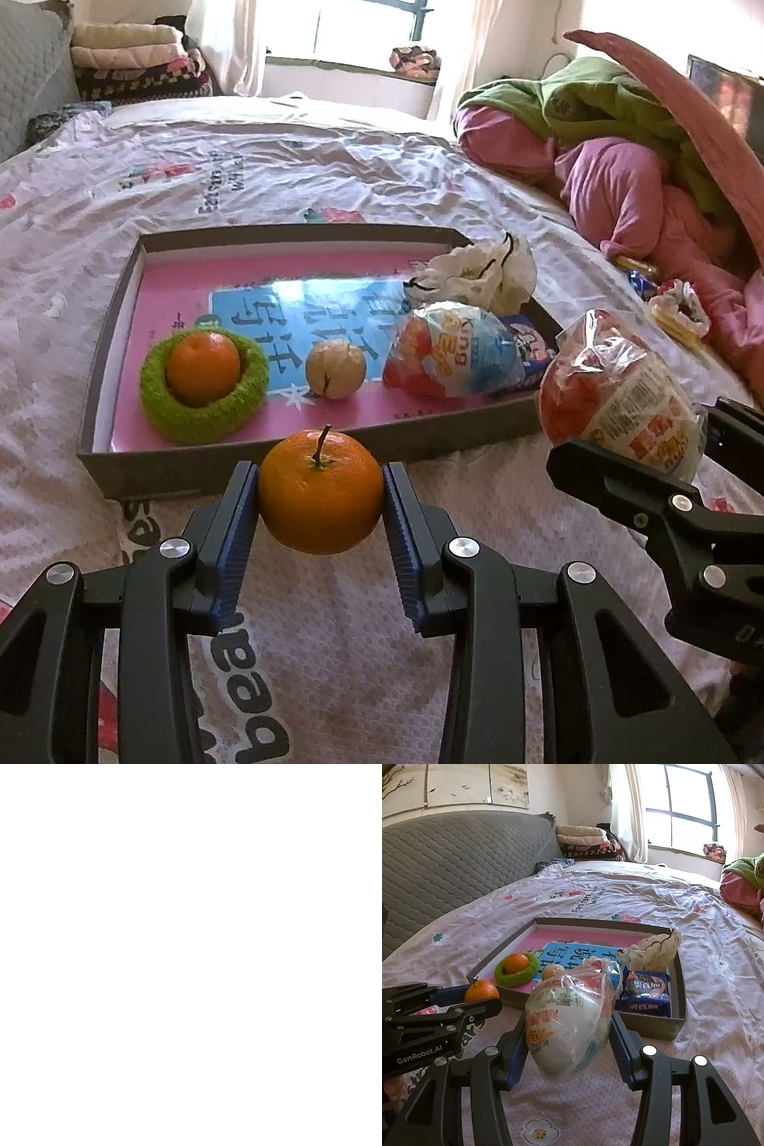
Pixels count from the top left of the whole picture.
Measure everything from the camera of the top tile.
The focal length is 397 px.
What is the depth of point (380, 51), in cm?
215.1
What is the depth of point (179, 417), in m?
0.181
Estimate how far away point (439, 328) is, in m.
0.201
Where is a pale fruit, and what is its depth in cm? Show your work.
Location: (335, 367)
Edge pixels: (305, 369), (366, 369)
Apparent size = 366 − 305 = 61 px
Actual size ≈ 3.3 cm
Distance = focal length × actual size ÷ apparent size = 397 × 3.3 ÷ 61 = 21.5 cm
